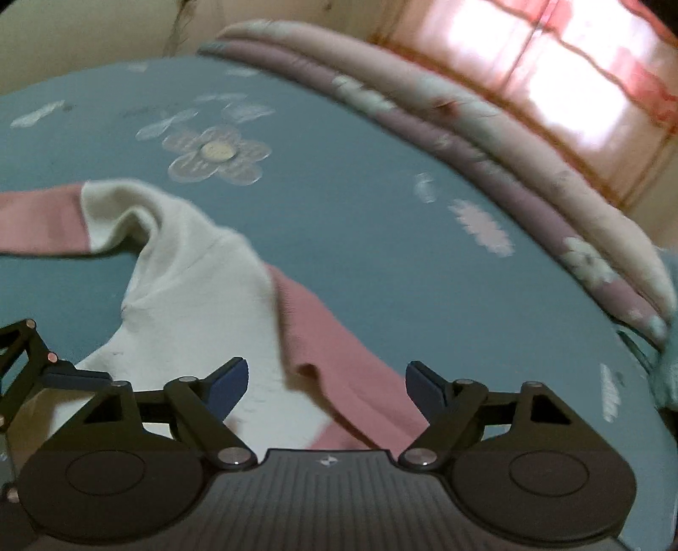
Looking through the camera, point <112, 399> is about 0.070 meters away.
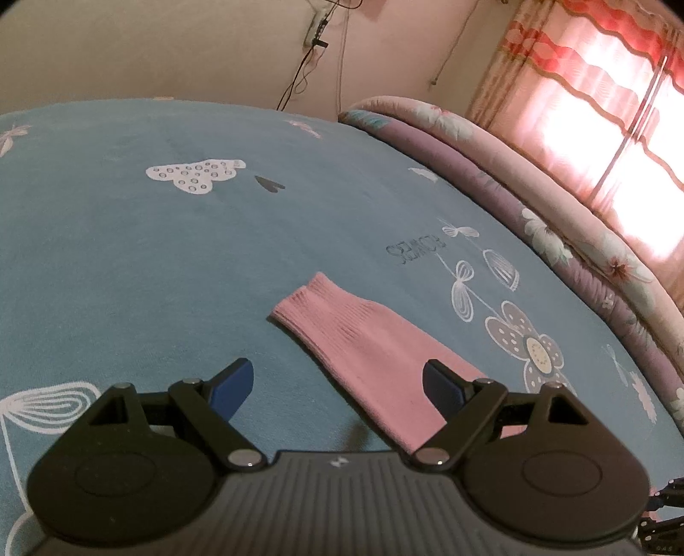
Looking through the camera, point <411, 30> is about 1.350 meters away.
